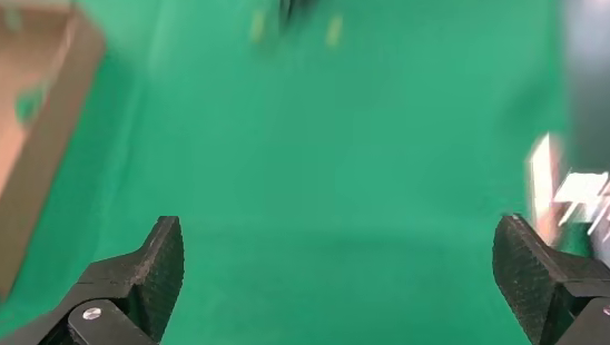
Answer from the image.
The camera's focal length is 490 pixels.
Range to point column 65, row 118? Close to 0.399 meters.
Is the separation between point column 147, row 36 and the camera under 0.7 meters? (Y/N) Y.
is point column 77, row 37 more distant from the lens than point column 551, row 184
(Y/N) Y.
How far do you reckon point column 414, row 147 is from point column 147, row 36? Approximately 0.257 meters.
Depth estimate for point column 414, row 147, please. Depth: 0.362 meters.
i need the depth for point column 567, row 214 The depth is 0.326 meters.
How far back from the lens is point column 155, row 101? I'd estimate 0.411 meters.
